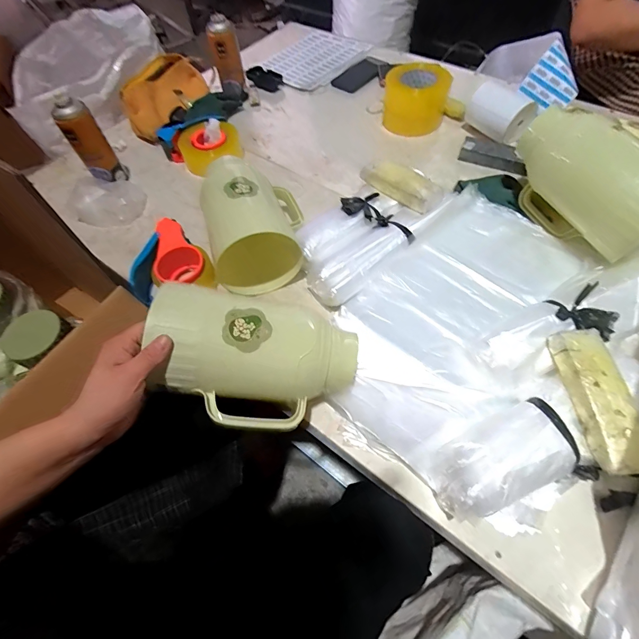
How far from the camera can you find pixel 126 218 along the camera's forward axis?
729 mm

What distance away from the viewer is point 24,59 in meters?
0.904

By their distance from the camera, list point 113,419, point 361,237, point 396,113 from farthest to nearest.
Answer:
point 396,113 → point 361,237 → point 113,419

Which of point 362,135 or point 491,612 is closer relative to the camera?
point 491,612

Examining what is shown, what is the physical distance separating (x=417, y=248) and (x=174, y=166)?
591 millimetres

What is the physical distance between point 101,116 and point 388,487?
1128mm

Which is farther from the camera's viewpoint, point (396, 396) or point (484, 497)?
point (396, 396)

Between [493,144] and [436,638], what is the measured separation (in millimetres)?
836

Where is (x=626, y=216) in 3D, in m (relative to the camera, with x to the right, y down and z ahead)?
(0.440, -0.148, 0.507)

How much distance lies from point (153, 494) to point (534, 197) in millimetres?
764

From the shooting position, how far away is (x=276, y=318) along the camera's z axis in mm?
428

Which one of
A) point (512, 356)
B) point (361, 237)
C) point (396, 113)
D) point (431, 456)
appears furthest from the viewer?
point (396, 113)

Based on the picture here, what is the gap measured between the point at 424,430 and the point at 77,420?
387 millimetres

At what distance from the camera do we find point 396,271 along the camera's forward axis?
57.6 cm

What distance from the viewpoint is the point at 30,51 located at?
883 mm

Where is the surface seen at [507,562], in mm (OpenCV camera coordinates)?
(213, 276, 402)

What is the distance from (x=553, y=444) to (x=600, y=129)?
1.473 feet

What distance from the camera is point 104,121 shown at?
37.92 inches

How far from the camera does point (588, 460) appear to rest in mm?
422

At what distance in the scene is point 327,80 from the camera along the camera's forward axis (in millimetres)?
951

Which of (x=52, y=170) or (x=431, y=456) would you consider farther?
(x=52, y=170)

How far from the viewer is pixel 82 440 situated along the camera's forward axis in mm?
342

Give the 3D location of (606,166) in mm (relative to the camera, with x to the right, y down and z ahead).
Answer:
(419, -224, 518)
